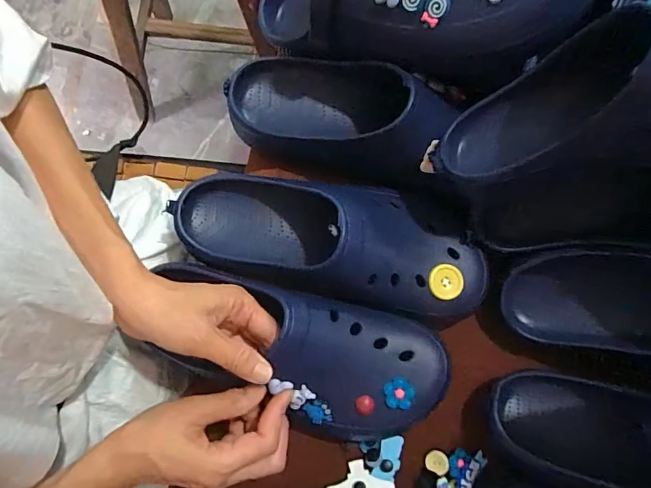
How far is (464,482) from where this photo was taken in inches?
15.95

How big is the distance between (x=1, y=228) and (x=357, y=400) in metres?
0.269

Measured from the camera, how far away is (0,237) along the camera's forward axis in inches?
8.61

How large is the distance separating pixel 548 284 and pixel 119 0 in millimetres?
882

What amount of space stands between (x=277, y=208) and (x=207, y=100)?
0.866 metres

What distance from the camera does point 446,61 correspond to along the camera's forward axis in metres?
0.373

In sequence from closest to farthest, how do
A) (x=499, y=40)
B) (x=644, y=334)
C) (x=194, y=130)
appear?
(x=499, y=40), (x=644, y=334), (x=194, y=130)

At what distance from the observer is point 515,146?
33.1 centimetres

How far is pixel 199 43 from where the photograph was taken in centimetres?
110.4

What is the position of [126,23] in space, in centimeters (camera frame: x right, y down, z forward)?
(-38.5, -42.6, 88.5)

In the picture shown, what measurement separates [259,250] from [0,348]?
22.4 cm

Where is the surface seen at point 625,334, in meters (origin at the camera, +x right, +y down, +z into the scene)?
(0.259, 0.078, 0.395)

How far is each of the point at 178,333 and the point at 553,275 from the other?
1.085ft

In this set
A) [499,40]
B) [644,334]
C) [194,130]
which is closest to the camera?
[499,40]

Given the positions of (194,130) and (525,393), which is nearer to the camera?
(525,393)

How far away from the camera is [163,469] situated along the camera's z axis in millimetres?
316

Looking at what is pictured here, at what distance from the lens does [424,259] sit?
383 mm

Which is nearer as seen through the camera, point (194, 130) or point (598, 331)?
point (598, 331)

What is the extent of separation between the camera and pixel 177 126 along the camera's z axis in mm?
1195

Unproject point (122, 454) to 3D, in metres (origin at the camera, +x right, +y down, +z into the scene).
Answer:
(-0.140, 0.145, 0.316)

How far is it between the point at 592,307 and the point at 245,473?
1.069ft

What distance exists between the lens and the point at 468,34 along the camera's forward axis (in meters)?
0.348
